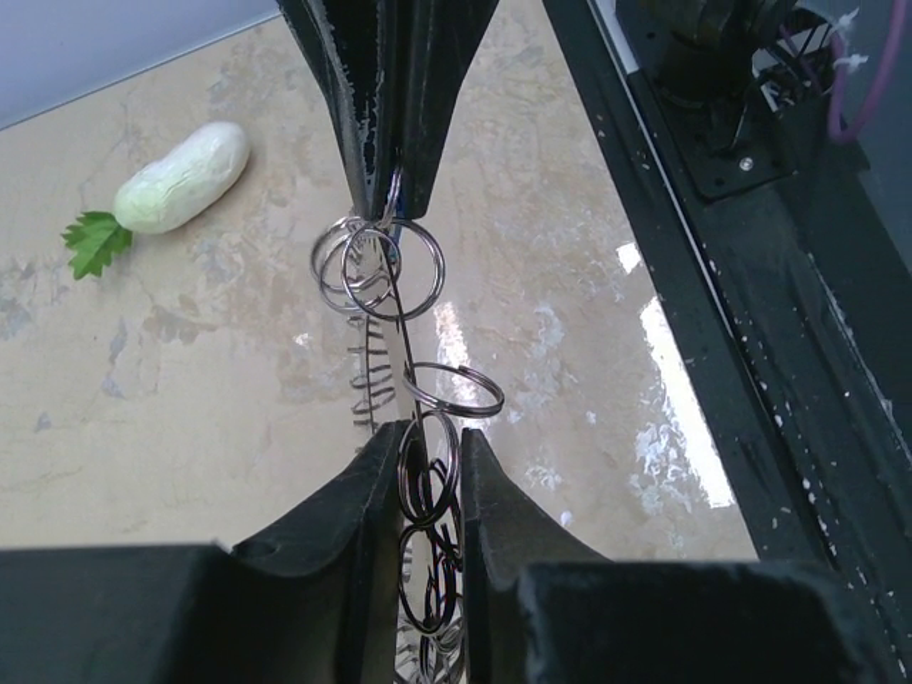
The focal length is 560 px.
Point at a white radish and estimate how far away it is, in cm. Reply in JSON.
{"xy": [181, 184], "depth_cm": 45.9}
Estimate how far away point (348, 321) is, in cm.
43.5
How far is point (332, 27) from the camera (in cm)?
9.0
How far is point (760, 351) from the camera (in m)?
0.370
